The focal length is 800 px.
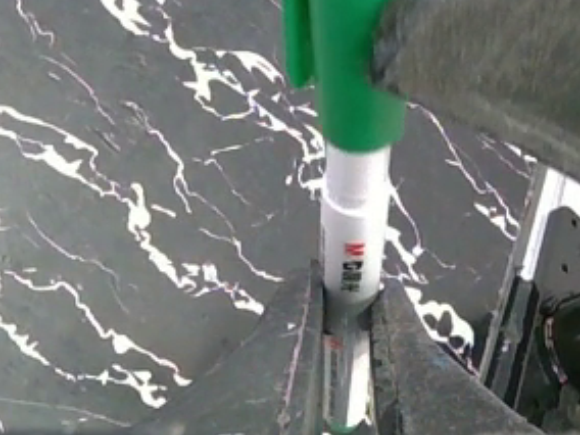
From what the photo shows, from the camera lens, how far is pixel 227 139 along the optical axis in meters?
0.392

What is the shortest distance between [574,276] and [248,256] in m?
0.236

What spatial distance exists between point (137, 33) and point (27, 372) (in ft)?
0.550

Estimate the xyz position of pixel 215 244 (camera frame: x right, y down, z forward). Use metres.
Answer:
(-0.033, 0.012, 0.367)

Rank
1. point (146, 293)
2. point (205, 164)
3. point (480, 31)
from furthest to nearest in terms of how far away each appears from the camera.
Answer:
point (205, 164)
point (146, 293)
point (480, 31)

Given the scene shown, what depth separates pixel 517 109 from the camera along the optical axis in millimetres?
95

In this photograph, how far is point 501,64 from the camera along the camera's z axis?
8.7cm

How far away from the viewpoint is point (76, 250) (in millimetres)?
329

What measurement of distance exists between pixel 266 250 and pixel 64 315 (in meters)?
0.102

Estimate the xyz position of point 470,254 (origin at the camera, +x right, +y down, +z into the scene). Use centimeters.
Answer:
(10.6, 2.1, 46.2)

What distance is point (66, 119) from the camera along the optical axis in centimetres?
34.8

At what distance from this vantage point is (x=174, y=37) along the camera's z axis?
39.7cm

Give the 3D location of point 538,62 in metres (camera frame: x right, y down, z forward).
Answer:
(0.029, -0.018, 0.091)

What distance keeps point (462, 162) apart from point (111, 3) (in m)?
0.228

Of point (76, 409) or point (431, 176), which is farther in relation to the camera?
point (431, 176)

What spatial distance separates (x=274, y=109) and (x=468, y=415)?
34.3 cm

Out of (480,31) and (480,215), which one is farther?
(480,215)

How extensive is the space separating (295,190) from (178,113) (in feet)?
0.227

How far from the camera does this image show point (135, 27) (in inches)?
15.18

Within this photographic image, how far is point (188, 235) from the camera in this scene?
36.1 centimetres

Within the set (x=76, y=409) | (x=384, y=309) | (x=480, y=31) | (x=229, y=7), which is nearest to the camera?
(x=480, y=31)

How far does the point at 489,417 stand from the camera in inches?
3.25

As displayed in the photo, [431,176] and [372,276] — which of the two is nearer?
[372,276]
